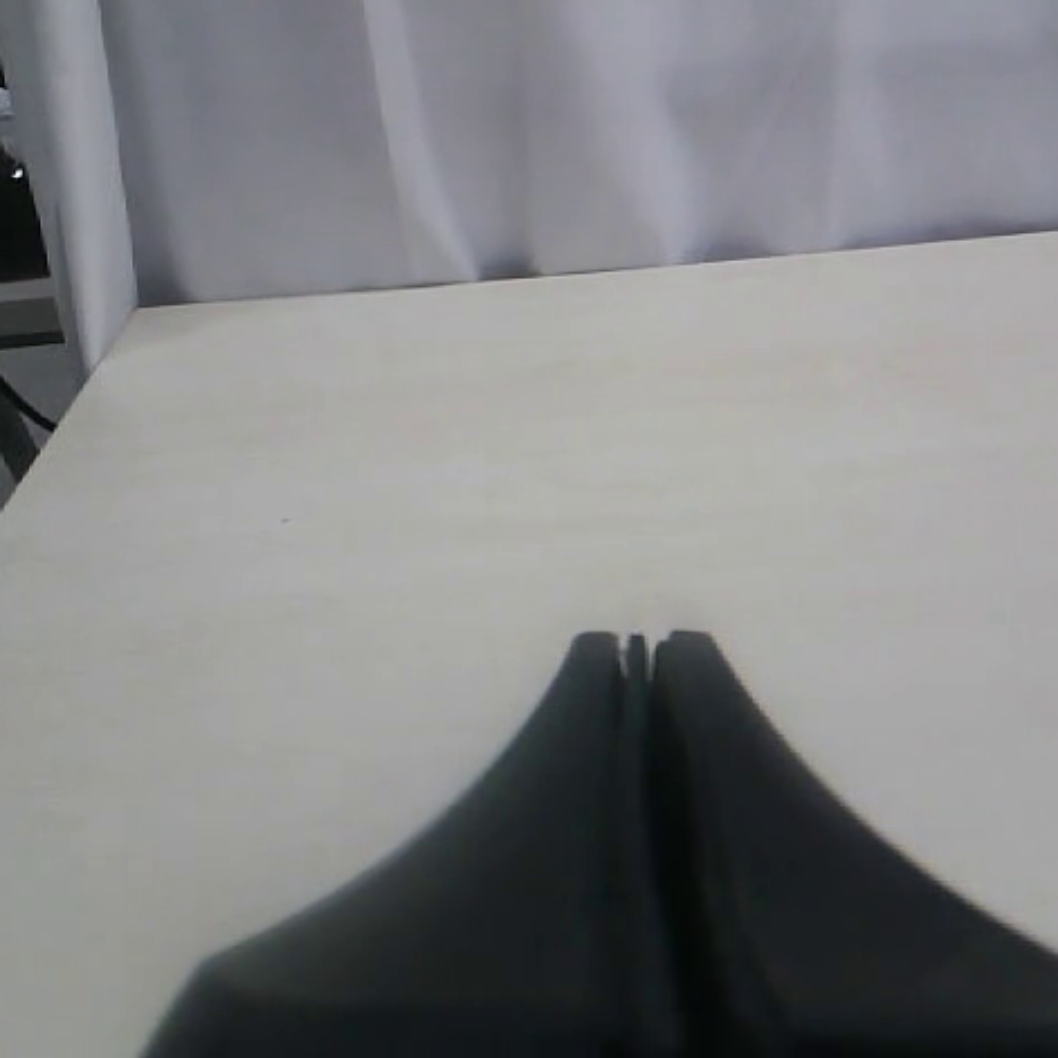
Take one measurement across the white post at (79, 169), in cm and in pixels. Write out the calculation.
True size: about 5.2 cm
Endpoints: (32, 180), (120, 161)
Size in the image = sqrt((120 - 32)^2 + (180 - 161)^2) = 90 px
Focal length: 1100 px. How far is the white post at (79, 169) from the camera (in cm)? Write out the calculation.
Depth = focal length * true size / size in the image = 1100 * 5.2 / 90 = 63.6 cm
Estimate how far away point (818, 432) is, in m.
0.517
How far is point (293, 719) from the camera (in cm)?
38.2
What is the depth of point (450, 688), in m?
0.390
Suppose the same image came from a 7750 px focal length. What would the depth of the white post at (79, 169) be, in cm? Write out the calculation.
Depth = focal length * true size / size in the image = 7750 * 5.2 / 90 = 447.8 cm
